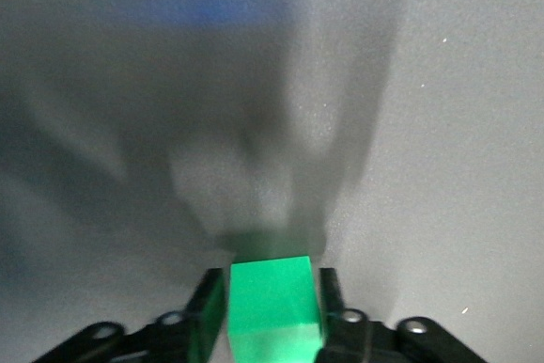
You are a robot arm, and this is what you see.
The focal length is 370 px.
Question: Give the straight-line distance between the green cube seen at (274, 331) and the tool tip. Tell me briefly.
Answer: Measured at the fingertips, my distance to the green cube seen at (274, 331) is 3.7 centimeters.

